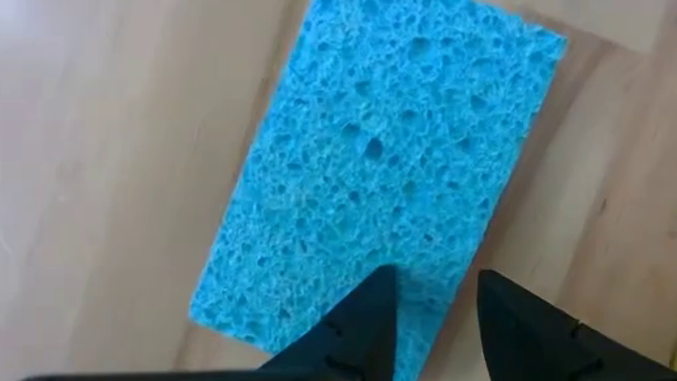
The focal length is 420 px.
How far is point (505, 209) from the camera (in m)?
0.12
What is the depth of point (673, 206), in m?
0.13
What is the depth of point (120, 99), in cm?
12.0
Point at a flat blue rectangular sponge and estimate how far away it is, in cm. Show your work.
Location: (377, 170)
Edges: (259, 127), (489, 222)
Size in the image = √((489 − 259)² + (222 − 127)²) = 249 px
Physical size ≈ 6.3 cm
Depth = focal length × physical size ÷ size in the image = 420 × 6.3 ÷ 249 = 10.6 cm
